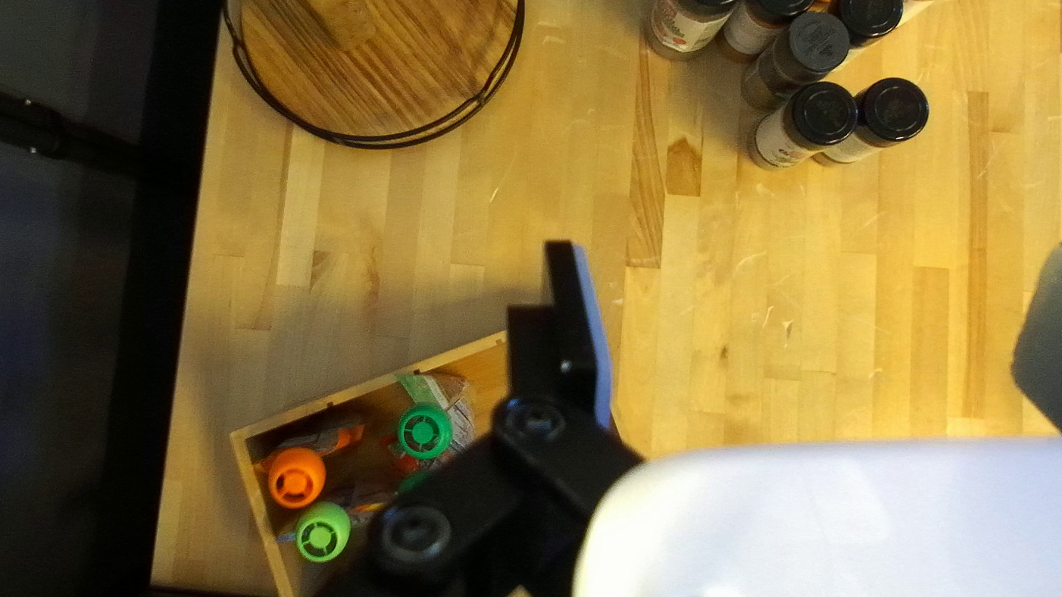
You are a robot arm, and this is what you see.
At a 50 mm opening, is the black-lidded jar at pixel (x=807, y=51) too wide for the gripper fingers?
A. No
B. Yes
A
To end up at the round board at pixel (x=382, y=95), should the black-lidded jar be nudged left or right?
A. right
B. left
B
